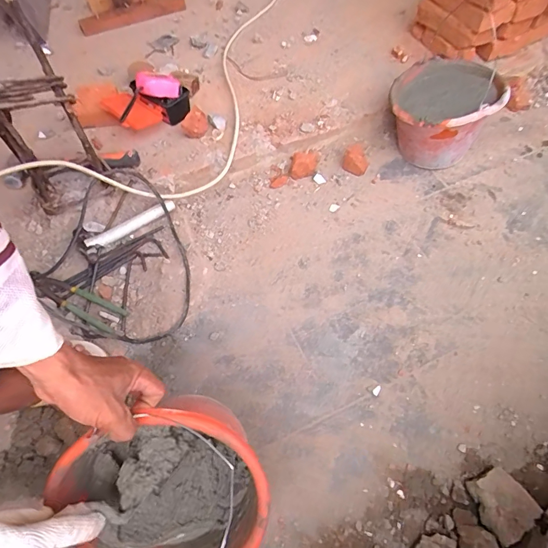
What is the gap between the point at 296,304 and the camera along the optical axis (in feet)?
2.675

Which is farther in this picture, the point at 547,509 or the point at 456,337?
the point at 456,337

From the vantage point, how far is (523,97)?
3.574ft

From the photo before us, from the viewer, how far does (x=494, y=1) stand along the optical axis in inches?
37.44

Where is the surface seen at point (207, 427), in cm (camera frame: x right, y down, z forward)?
(-7.2, 16.7, 44.1)

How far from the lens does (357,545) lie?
0.596 metres

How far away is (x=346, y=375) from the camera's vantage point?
732 millimetres

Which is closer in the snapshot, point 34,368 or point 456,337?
point 34,368

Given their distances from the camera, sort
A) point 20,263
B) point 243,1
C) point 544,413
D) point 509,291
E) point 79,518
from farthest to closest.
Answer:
1. point 243,1
2. point 509,291
3. point 544,413
4. point 79,518
5. point 20,263

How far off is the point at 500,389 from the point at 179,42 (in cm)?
130.2

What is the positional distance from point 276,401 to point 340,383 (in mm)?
119

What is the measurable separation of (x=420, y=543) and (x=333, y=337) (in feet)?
1.117

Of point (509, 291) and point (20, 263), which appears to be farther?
point (509, 291)

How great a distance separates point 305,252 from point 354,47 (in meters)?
0.682

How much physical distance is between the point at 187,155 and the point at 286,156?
239mm

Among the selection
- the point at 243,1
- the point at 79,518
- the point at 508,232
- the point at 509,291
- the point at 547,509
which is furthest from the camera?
the point at 243,1

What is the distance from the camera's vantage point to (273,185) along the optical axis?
994 mm

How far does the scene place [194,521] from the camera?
1.743 feet

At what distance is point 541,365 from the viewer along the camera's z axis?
2.393 feet

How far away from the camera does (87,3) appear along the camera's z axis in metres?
1.451

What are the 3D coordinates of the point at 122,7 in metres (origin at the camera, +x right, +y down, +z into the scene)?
(-0.510, -0.899, 1.368)

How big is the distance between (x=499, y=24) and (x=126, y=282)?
1.108 m

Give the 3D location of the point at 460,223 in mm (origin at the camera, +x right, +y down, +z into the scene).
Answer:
(417, -113, 907)
